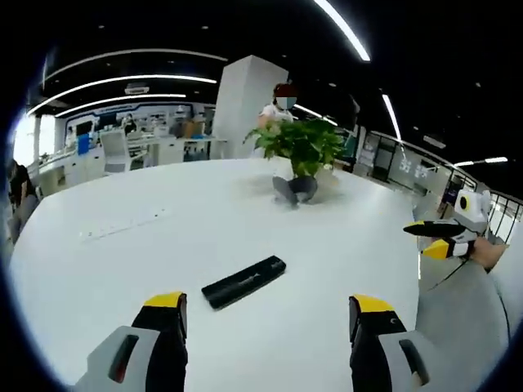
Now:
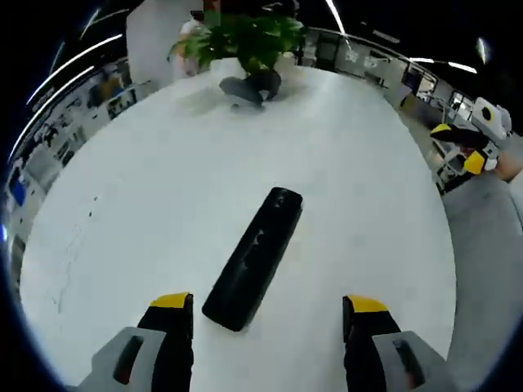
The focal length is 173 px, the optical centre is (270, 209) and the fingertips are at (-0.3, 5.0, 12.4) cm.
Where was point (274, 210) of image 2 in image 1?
[269, 267]
